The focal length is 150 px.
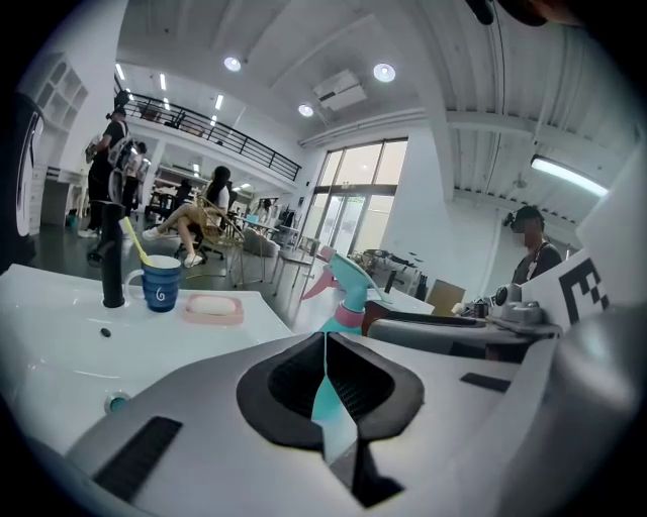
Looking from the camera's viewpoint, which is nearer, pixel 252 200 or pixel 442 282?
pixel 442 282

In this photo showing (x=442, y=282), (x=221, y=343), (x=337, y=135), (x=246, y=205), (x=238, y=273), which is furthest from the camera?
(x=246, y=205)

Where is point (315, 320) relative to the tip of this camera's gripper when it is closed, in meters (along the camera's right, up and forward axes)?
(-0.087, -0.519, 1.222)

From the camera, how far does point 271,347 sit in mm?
77

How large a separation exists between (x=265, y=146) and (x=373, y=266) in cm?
526.8

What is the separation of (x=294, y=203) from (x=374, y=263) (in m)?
3.924

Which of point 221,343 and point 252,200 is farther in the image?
point 252,200

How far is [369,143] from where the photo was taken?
4.082 metres

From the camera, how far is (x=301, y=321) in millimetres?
1225

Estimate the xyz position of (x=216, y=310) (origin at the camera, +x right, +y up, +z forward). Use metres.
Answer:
(-0.216, -0.106, 0.262)

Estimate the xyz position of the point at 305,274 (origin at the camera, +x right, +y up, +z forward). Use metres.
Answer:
(-0.339, -0.293, 2.735)

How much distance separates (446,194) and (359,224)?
2.247 m

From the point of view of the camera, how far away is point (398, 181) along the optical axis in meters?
3.198

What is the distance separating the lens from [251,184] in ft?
15.993

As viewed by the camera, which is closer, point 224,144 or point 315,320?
point 315,320

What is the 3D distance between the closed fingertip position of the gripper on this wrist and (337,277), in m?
0.061

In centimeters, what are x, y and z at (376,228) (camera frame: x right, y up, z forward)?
(133.9, 75.7, 378.0)

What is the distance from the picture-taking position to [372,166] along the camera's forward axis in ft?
13.069

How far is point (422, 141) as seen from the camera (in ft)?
9.165

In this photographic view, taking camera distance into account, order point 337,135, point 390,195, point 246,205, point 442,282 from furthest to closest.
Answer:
point 246,205 → point 337,135 → point 390,195 → point 442,282

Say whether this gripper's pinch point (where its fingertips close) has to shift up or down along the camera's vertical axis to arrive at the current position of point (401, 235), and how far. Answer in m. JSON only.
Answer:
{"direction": "up", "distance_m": 0.535}

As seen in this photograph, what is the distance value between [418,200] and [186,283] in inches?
156.26

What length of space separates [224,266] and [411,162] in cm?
427.6

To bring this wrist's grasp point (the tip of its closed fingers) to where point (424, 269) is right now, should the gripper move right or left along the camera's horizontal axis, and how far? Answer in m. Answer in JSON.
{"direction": "right", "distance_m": 1.963}

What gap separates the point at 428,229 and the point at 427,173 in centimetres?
132.1

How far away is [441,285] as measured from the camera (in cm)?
249.3

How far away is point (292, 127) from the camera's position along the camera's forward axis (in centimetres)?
466.8
